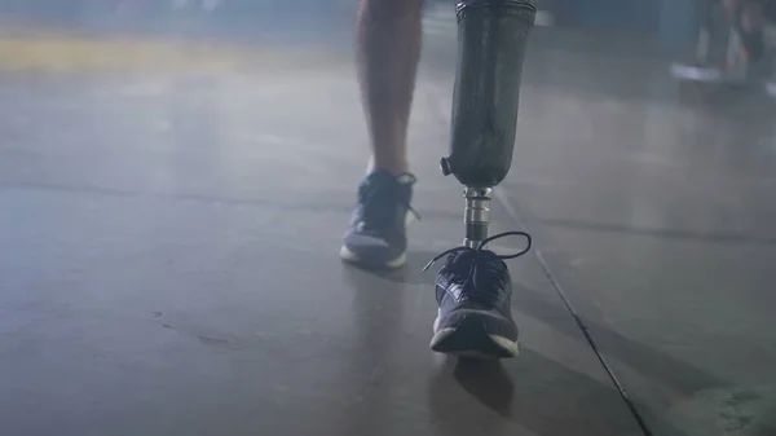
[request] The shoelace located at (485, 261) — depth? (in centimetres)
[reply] about 177.8 centimetres
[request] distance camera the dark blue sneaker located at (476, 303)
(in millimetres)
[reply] about 1713 millimetres
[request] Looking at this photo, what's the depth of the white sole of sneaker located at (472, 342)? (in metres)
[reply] about 1.679 metres
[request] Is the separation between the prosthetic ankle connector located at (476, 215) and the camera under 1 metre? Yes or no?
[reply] no
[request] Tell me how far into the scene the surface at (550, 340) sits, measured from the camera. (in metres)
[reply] about 1.789 metres
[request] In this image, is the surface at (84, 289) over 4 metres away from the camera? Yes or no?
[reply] no
